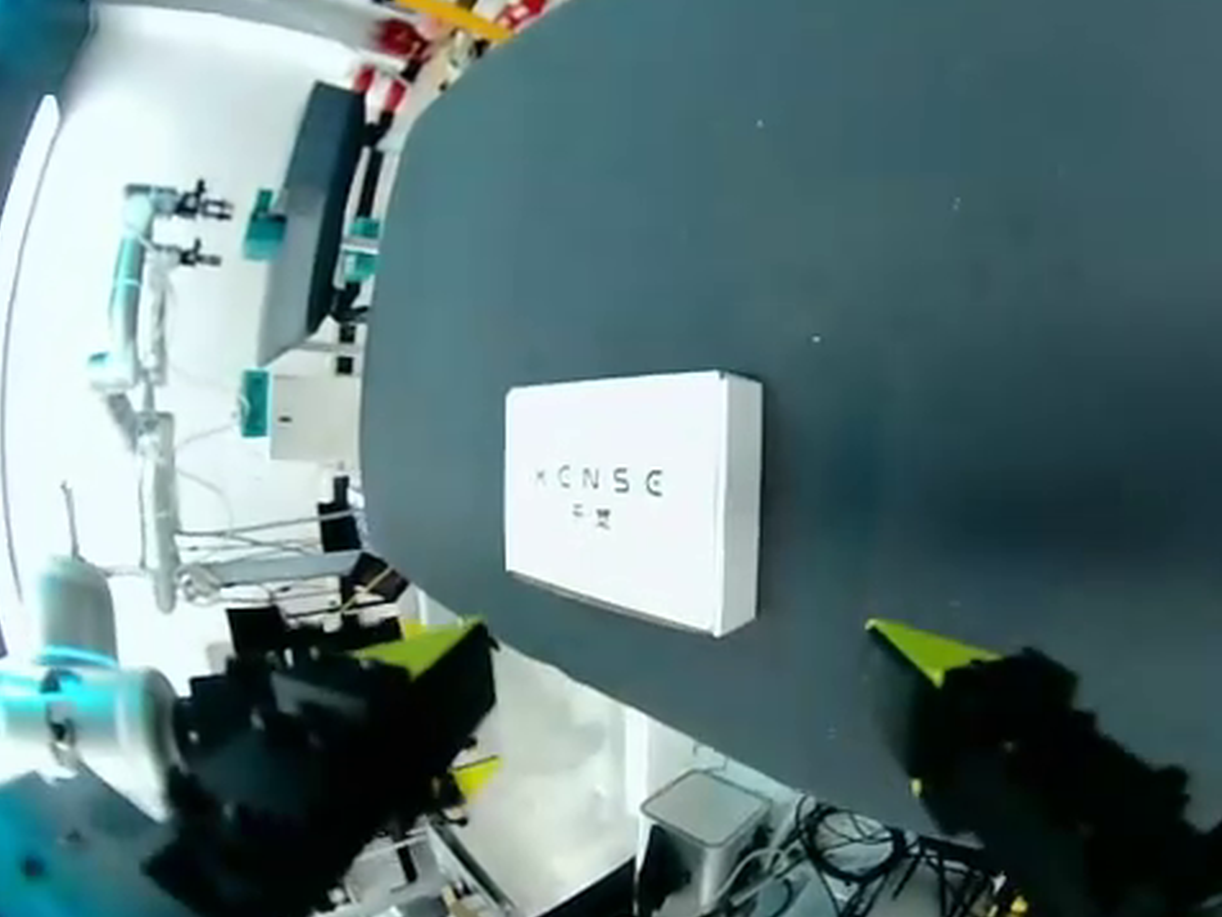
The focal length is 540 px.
Operator: Which one's further back, the box or the dark tabletop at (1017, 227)? Tell me briefly.
Robot: The box, I'd say.
Operator: need width of the box
Report lengths in mm. Tell me briefly.
Robot: About 149 mm, judging by the image.
